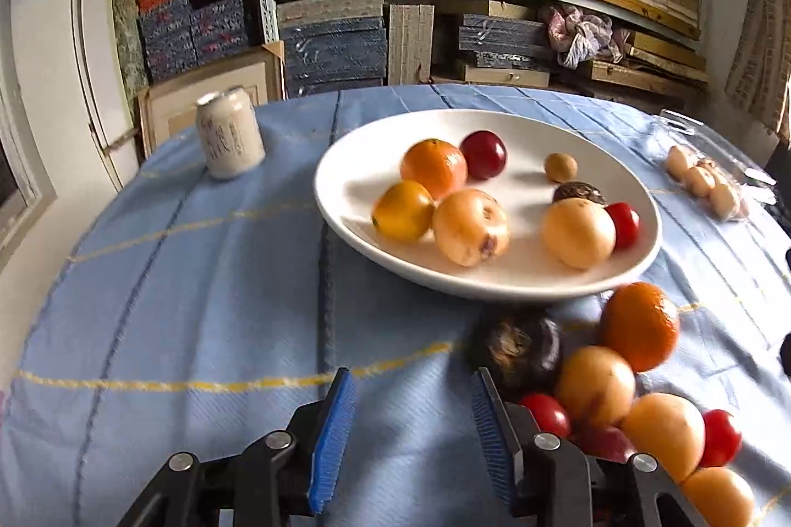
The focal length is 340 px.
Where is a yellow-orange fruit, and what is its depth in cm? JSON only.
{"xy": [403, 210], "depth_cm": 18.8}
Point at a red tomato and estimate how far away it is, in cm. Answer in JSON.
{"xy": [624, 224], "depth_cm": 18.9}
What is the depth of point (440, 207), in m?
0.180
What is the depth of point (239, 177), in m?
0.306
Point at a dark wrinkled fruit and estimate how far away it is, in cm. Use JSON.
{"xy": [516, 351], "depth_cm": 14.7}
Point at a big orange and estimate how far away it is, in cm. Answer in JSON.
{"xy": [641, 327], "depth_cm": 13.4}
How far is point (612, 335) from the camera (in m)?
0.147
